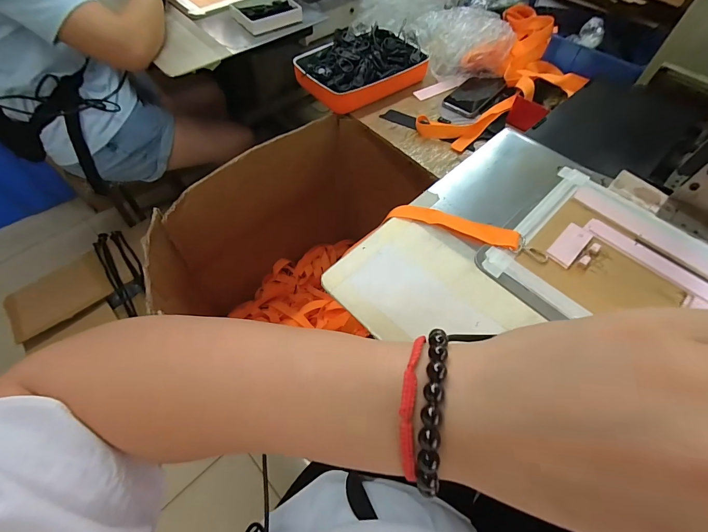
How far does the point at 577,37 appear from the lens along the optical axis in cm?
70.5

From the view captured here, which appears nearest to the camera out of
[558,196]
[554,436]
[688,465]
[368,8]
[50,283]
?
[688,465]

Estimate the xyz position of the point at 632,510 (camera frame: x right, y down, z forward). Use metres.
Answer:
(0.076, 0.067, 0.093)

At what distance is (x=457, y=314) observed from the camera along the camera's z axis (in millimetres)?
375

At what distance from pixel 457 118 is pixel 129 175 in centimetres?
84.4

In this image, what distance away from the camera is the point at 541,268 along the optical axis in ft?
1.325

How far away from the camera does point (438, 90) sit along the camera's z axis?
2.460 ft

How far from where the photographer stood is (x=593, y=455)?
0.325 feet

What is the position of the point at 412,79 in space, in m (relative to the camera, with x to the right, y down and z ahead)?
(0.129, -0.410, 0.744)

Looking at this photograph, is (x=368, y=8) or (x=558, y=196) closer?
(x=558, y=196)

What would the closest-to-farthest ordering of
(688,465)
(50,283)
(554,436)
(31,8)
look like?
1. (688,465)
2. (554,436)
3. (31,8)
4. (50,283)

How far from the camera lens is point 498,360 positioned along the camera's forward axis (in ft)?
0.418

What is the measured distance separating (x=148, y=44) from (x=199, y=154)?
0.329m

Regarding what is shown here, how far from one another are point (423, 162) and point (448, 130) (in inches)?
3.81

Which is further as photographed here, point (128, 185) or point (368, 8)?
point (128, 185)

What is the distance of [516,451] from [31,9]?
3.161 ft

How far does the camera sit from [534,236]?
0.423m

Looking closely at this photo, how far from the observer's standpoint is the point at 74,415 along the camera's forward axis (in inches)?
6.20

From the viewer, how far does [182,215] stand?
604mm

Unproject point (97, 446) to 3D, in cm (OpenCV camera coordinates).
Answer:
(-12.1, 8.5, 16.0)

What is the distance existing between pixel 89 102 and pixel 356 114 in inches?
23.65

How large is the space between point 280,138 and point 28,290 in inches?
34.41

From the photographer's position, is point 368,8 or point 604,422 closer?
point 604,422
